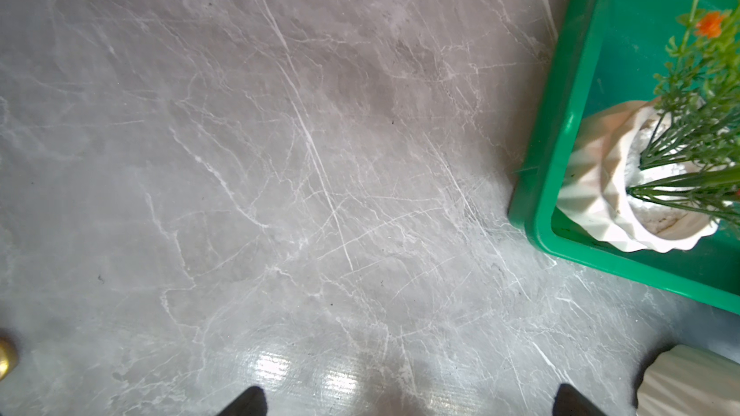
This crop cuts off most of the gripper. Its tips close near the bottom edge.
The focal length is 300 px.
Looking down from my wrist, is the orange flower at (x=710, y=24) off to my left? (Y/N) N
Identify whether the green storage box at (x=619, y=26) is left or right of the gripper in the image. Right
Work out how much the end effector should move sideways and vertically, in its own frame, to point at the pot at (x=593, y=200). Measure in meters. 0.109 meters right / 0.024 meters up
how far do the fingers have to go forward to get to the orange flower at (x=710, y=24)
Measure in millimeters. 75 millimeters
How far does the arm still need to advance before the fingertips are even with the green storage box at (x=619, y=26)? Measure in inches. 8.8 inches
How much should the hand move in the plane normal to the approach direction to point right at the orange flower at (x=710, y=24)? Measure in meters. 0.116 meters right / 0.104 meters up
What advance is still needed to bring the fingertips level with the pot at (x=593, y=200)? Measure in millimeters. 107 millimeters
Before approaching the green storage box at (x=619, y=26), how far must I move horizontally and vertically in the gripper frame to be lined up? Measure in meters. 0.168 meters right / 0.120 meters up
